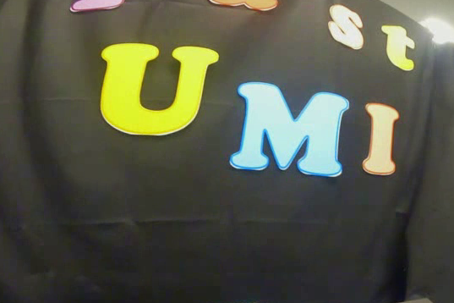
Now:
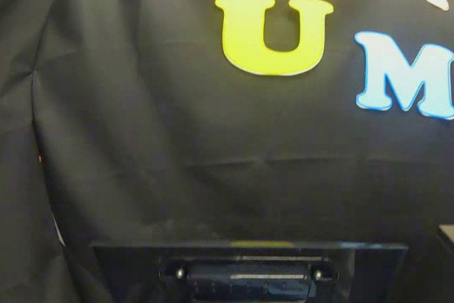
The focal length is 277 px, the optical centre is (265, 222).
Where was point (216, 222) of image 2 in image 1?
[91, 276]
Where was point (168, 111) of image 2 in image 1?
[49, 170]
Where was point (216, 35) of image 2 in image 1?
[97, 92]
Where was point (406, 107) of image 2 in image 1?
[284, 165]
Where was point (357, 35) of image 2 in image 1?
[241, 87]
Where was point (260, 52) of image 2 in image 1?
[136, 110]
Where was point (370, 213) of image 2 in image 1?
[243, 272]
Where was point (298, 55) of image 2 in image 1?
[172, 113]
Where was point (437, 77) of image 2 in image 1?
[324, 130]
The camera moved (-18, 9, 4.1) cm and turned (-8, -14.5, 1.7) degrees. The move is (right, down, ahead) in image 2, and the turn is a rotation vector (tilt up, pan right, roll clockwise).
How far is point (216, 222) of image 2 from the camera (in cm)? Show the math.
Match in image 1: (91, 276)
Lens distortion: too large to triangulate
Depth by eye ≈ 77.1 cm
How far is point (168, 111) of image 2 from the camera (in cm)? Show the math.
Match in image 1: (49, 170)
Lens distortion: too large to triangulate
Depth by eye ≈ 61.0 cm
